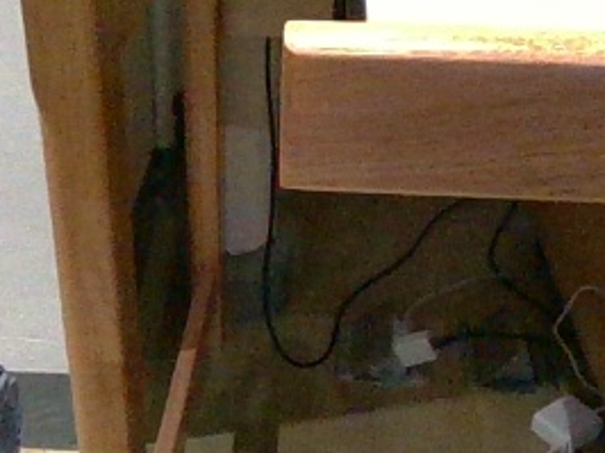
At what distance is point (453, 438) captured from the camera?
1061mm

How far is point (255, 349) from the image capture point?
1.185 m

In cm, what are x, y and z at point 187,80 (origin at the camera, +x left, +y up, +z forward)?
(12.5, 15.8, 98.5)

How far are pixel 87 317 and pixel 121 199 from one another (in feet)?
0.259

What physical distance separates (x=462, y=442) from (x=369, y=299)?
290mm

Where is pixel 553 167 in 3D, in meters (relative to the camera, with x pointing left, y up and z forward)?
(-0.073, 0.017, 0.263)

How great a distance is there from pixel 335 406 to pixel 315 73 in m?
0.890

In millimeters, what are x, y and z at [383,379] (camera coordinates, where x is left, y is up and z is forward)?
(-101, -191, 1142)

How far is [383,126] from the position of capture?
256 millimetres

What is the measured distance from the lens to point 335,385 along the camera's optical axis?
1.131 m

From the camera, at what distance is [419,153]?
0.856ft

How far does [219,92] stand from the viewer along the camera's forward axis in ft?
3.307

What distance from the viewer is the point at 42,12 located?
17.39 inches

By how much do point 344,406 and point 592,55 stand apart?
0.895m

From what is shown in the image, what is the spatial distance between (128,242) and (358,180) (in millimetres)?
304

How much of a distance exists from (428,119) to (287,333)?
977 millimetres

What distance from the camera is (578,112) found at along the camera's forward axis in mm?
253

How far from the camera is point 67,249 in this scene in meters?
0.520
